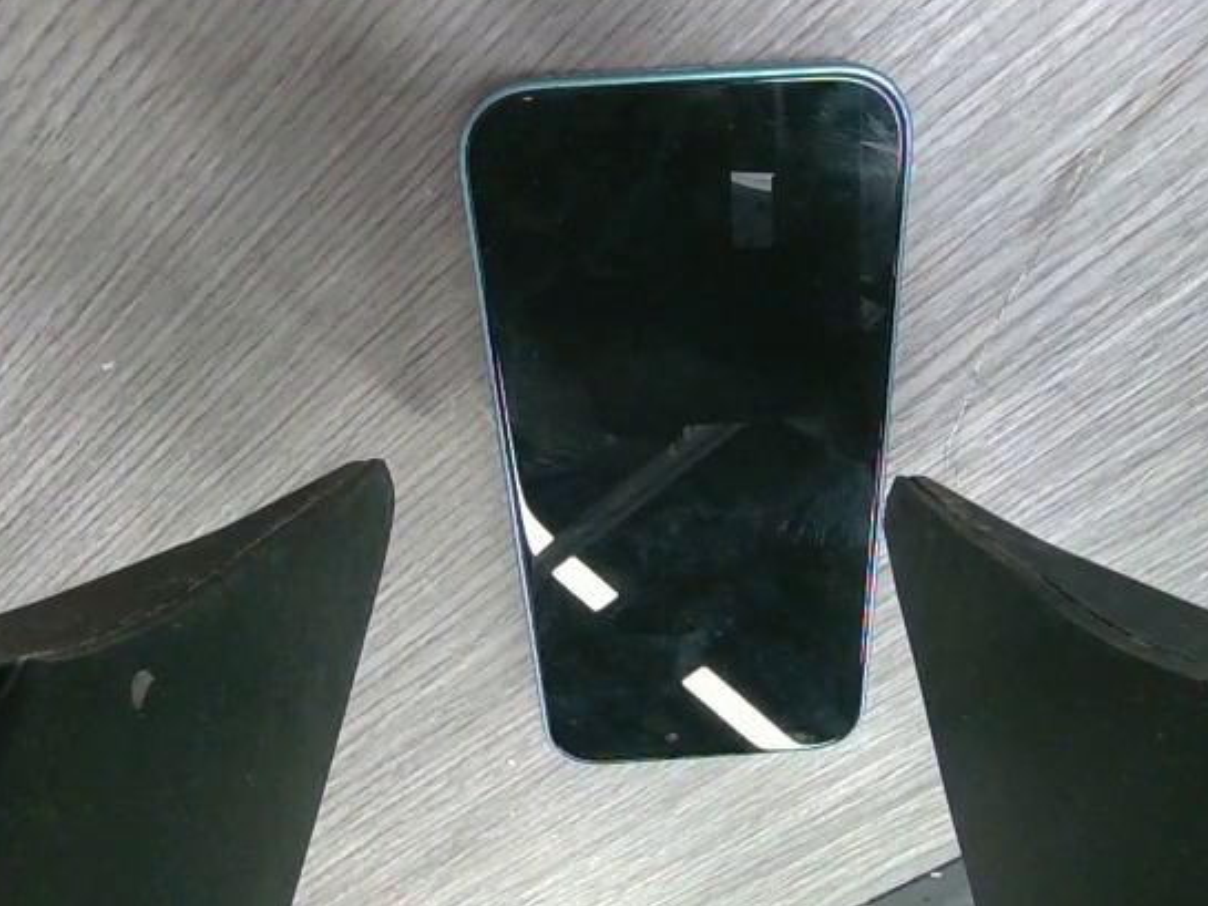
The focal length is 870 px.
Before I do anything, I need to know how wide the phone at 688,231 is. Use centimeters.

6.9

